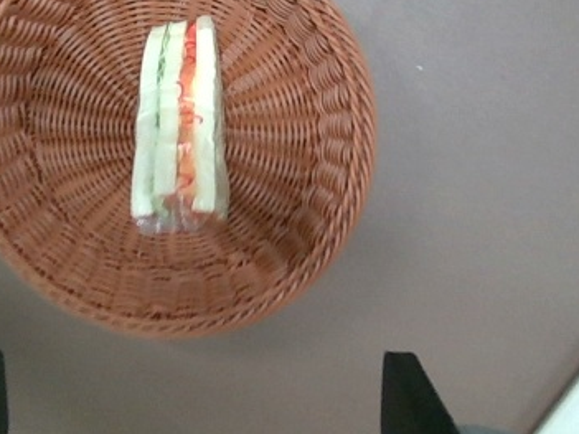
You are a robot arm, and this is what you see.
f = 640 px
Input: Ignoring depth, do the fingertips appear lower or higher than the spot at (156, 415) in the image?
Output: Higher.
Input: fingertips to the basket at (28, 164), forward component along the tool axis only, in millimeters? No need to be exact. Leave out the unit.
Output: 329
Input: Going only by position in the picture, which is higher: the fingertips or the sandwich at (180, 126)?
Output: The sandwich at (180, 126).
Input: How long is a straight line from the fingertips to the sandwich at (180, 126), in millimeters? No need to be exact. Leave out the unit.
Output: 240
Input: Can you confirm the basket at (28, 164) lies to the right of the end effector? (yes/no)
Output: No.
